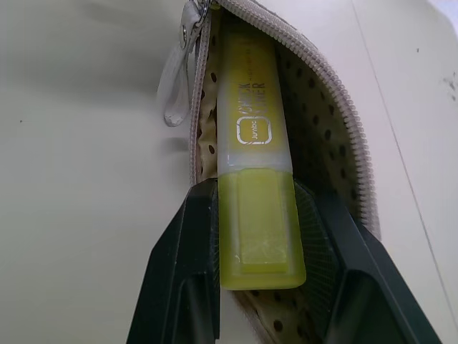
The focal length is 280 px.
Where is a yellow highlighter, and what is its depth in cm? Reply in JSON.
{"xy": [261, 257], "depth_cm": 7.9}
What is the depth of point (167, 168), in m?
0.159
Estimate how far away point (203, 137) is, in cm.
11.9
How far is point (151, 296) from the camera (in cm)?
5.7
